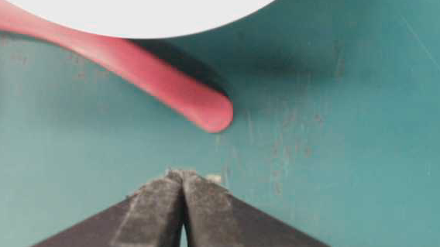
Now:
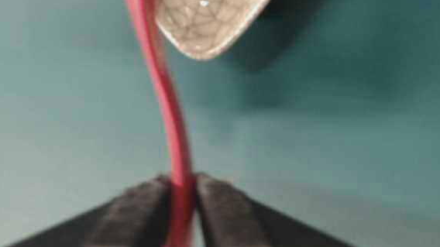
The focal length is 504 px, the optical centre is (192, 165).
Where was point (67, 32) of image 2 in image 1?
out of view
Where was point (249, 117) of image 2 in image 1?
out of view
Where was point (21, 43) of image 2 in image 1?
out of view
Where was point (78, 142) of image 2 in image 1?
out of view
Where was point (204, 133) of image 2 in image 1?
out of view
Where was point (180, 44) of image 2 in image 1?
out of view
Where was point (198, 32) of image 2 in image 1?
out of view
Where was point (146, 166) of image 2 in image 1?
out of view
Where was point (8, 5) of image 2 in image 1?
out of view
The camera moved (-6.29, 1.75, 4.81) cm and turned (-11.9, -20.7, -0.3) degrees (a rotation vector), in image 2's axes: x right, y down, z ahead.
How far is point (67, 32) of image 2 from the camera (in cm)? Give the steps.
In image 1: out of view, so can't triangulate
Depth by eye ≈ 20.4 cm
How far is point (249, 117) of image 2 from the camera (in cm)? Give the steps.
In image 1: out of view, so can't triangulate
Depth by eye ≈ 20.2 cm
